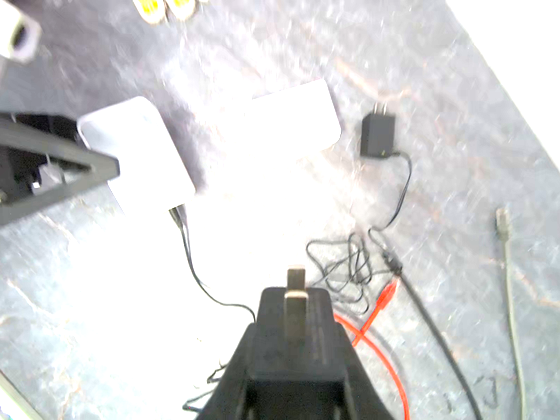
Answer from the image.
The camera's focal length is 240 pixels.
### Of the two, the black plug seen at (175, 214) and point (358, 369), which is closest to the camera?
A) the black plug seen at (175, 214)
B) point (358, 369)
B

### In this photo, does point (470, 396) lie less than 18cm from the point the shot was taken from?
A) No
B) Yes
A

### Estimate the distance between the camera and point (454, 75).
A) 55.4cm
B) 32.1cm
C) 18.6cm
B

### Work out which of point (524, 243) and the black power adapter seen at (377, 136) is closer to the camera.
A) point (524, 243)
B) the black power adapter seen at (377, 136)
B

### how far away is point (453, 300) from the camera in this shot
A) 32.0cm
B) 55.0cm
A

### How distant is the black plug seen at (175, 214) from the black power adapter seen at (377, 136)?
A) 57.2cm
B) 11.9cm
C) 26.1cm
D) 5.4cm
C

